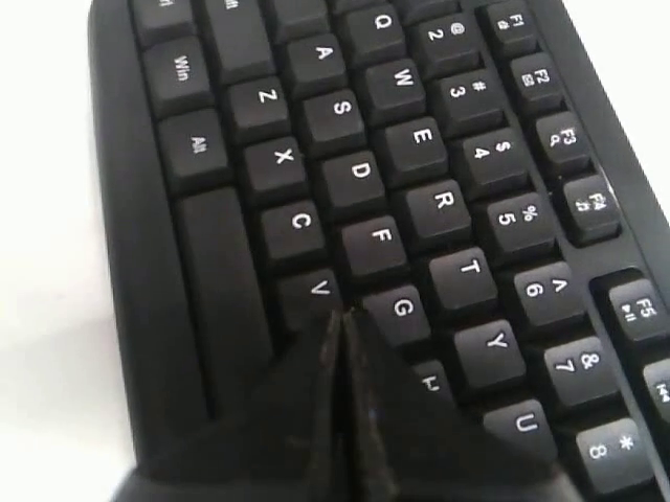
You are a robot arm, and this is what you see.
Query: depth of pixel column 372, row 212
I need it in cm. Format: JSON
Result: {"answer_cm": 13}
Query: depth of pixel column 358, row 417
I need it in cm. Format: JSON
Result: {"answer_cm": 7}
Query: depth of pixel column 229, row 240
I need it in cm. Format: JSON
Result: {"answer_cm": 13}
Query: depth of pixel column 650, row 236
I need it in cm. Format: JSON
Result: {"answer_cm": 13}
